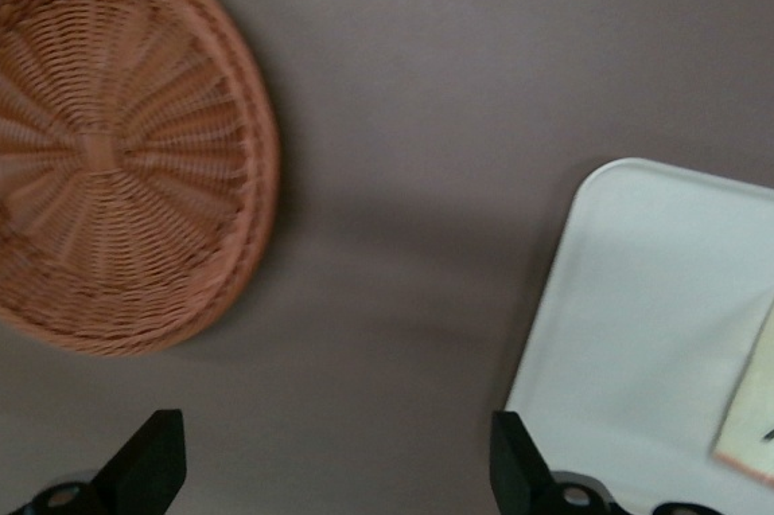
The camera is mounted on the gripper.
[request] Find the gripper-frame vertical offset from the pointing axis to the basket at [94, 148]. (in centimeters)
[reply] Move the gripper 9.0 centimeters up.
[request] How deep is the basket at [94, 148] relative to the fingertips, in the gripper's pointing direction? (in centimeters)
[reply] Looks like 25.0 centimeters.
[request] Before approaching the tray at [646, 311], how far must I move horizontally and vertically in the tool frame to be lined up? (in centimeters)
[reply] The gripper should go 20.5 centimeters right and 2.6 centimeters down.
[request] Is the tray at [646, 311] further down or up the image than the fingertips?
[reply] The tray at [646, 311] is further up in the image.
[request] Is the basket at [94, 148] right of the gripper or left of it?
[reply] I'd say left.
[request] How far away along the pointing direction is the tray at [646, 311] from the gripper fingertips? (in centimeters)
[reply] That'd be 20.8 centimeters.
